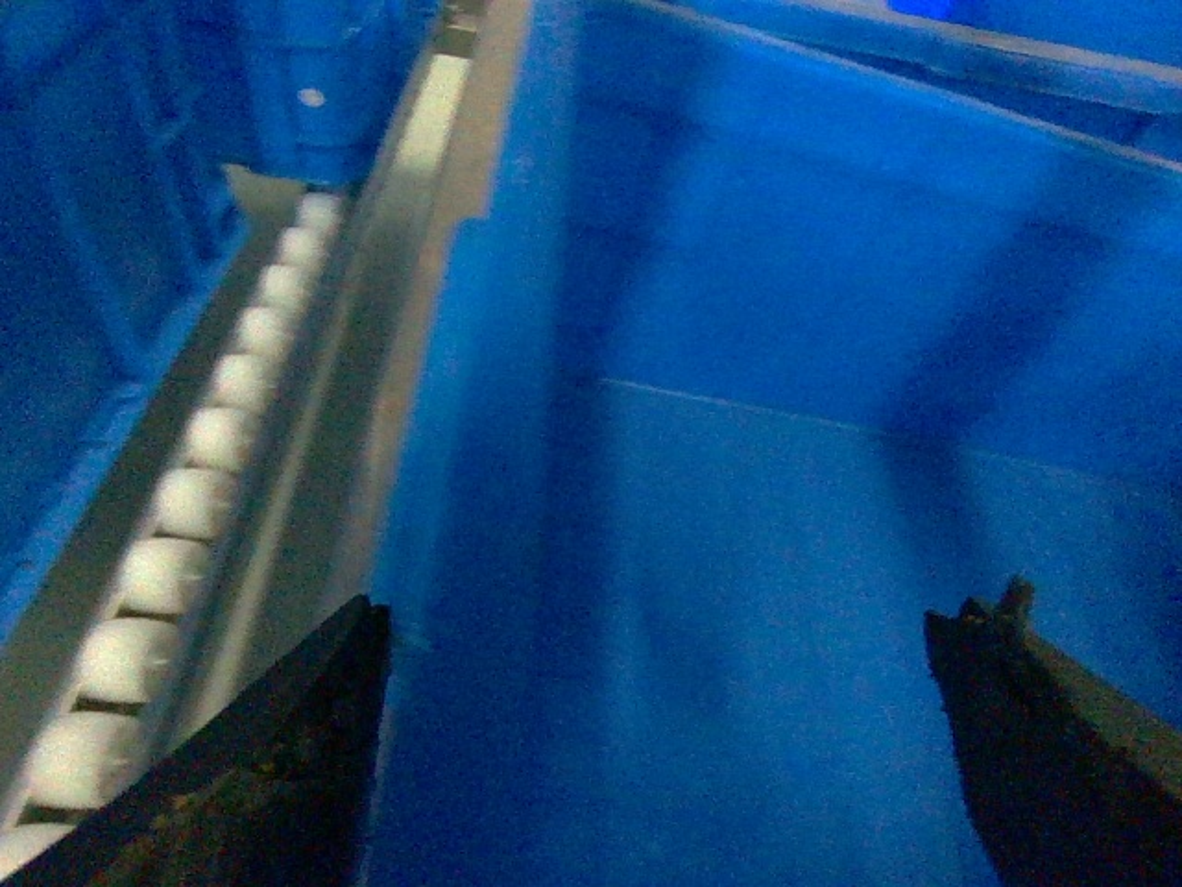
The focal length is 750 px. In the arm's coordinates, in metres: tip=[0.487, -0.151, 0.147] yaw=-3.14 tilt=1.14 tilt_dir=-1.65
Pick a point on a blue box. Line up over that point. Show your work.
Blue box: pixel (71, 239)
Going straight down, the gripper lands at: (554, 824)
Gap right in the picture: about -0.188 m
Gap up in the picture: about 0.187 m
Picture right, in the arm's axes = (cos(yaw), sin(yaw)) = (cos(-3.14), sin(-3.14)) = (-1.000, -0.002)
Picture up, in the arm's axes = (-sin(yaw), cos(yaw)) = (0.002, -1.000)
Move = gap right * picture right + gap up * picture up = -0.188 * (-1.000, -0.002) + 0.187 * (0.002, -1.000) = (0.188, -0.187) m
New position = tip + move = (0.487, -0.151) + (0.188, -0.187) = (0.675, -0.338) m
Distance to move = sqrt(0.188^2 + (-0.187)^2) = 0.265 m
Already lined up (within 0.02 m)? 0.265 >= 0.02, so no
